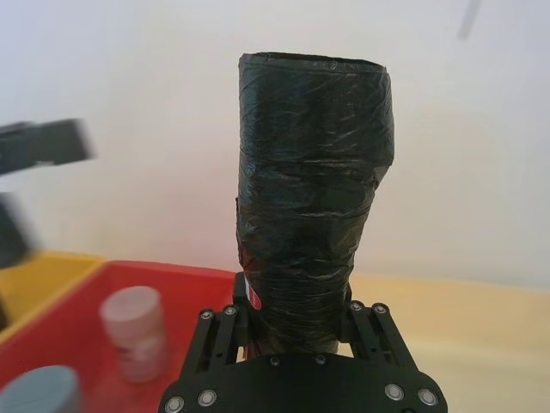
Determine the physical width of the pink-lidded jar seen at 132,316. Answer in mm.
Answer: Approximately 49 mm.
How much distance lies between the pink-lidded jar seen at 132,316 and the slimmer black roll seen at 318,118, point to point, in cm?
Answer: About 27.7 cm apart.
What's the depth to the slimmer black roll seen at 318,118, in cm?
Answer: Looks like 9.2 cm.
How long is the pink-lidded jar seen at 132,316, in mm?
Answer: About 90 mm, I think.
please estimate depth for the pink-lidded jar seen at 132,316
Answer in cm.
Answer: It's 29.9 cm away.
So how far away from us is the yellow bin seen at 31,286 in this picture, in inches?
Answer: Its depth is about 17.9 in.
